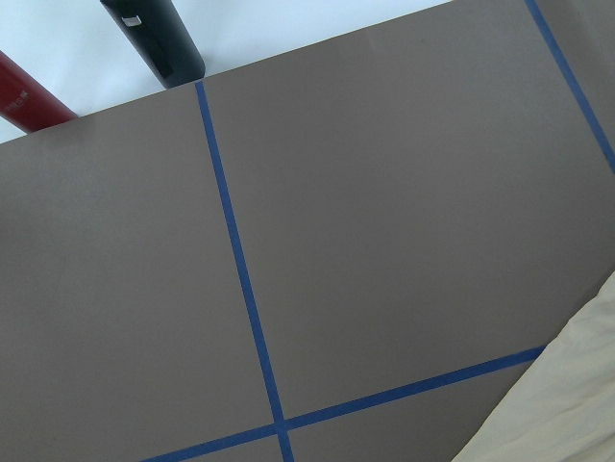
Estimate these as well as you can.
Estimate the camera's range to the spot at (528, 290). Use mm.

440

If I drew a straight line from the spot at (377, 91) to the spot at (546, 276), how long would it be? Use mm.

267

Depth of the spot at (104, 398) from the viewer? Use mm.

457

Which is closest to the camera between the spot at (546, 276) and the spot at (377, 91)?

spot at (546, 276)

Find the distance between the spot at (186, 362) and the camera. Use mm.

458

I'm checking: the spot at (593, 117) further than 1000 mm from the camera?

No.

